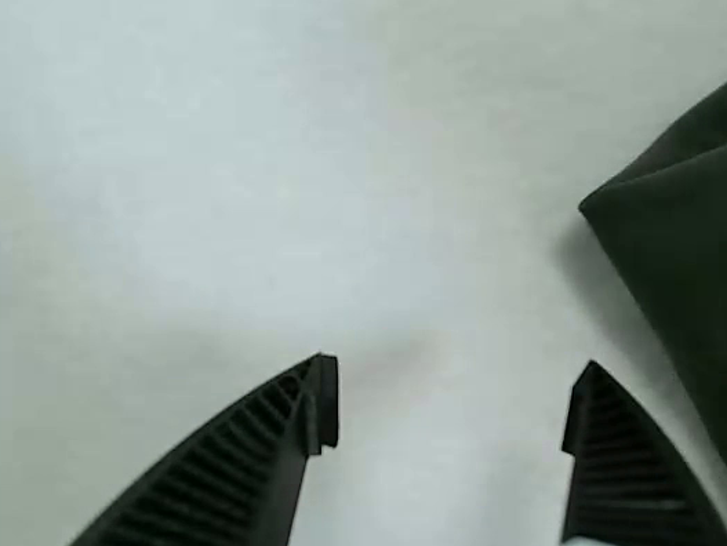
**Which sits closer to the camera, the spot at pixel (x=116, y=345) or the spot at pixel (x=682, y=168), in this frame?**
the spot at pixel (x=682, y=168)

**Depth estimate for the spot at pixel (x=392, y=262), please. A rough figure will do.**
0.17 meters

**distance from camera to the spot at pixel (x=119, y=82)? A rough figure will do.**
0.17 meters

**Compare the depth of the spot at pixel (x=50, y=65) and the spot at pixel (x=260, y=470); which is closer to the camera?**
the spot at pixel (x=260, y=470)

**What distance is the spot at pixel (x=632, y=468) from the camera at? A rough figure will do.**
0.09 meters

**How far apart are the spot at pixel (x=632, y=468) and the spot at pixel (x=392, y=262) in real space, point to point? A rough figure will do.**
0.09 meters

